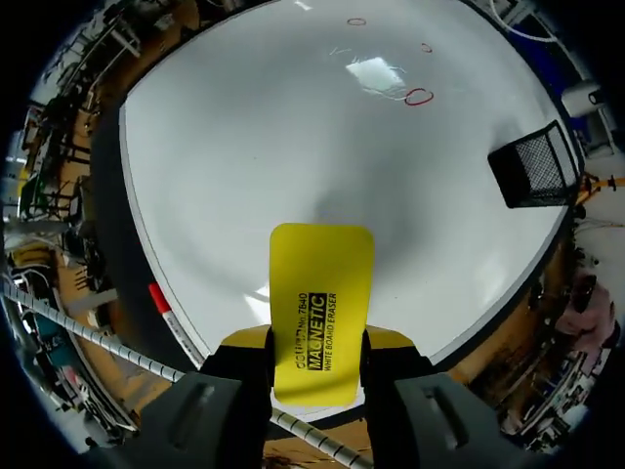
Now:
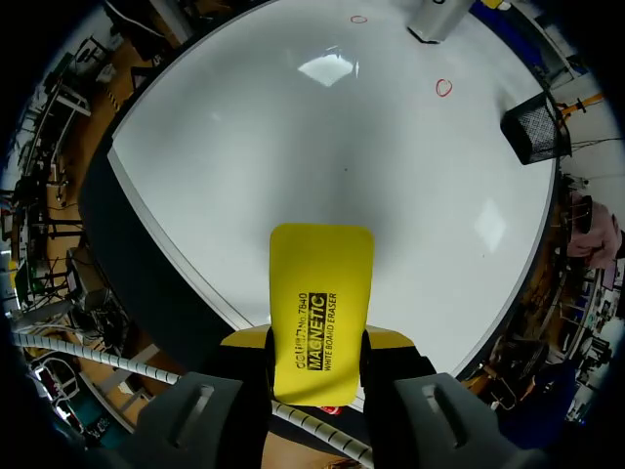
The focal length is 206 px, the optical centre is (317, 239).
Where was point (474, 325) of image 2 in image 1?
hidden
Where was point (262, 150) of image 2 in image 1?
[205, 133]
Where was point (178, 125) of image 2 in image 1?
[166, 100]
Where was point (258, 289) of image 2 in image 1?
[171, 243]
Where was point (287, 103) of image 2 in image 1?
[240, 95]
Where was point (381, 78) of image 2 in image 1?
[339, 78]
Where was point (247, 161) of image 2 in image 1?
[193, 140]
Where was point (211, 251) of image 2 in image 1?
[153, 204]
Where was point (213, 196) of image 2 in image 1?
[165, 163]
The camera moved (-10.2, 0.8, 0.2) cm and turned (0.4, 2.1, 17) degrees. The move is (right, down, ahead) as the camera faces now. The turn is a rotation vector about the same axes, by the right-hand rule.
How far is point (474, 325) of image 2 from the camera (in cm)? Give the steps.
In image 1: hidden, so can't triangulate
Depth ≈ 18.0 cm
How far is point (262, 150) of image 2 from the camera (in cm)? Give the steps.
In image 1: (205, 133)
Lens distortion: too large to triangulate
Depth ≈ 16.7 cm
